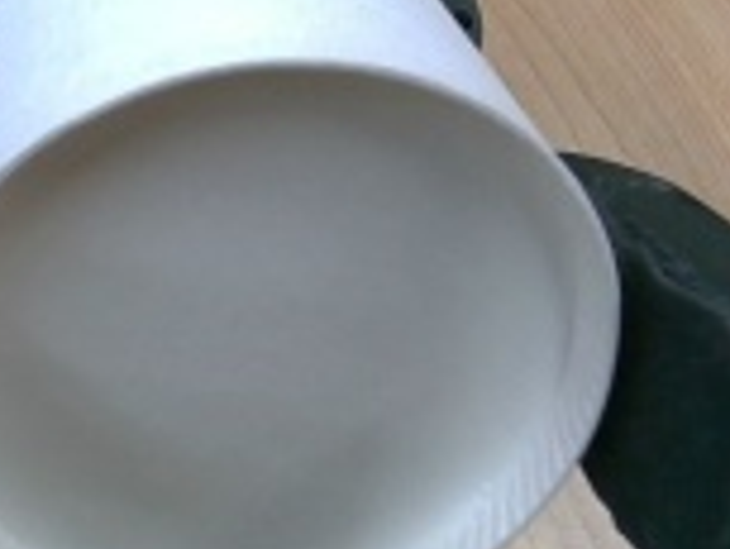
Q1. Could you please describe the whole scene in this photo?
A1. A white, cup-like object fills most of the view, with its round end facing the camera. A dark, rounded piece sits behind it on the right, and another small dark piece shows near the top edge. Beneath them is a light brown surface.

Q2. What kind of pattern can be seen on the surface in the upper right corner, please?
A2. It has a wood-grain pattern of fine streaks.

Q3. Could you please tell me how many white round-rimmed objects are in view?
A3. There is one white round-rimmed object in view.

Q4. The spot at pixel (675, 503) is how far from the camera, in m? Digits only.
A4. 0.084

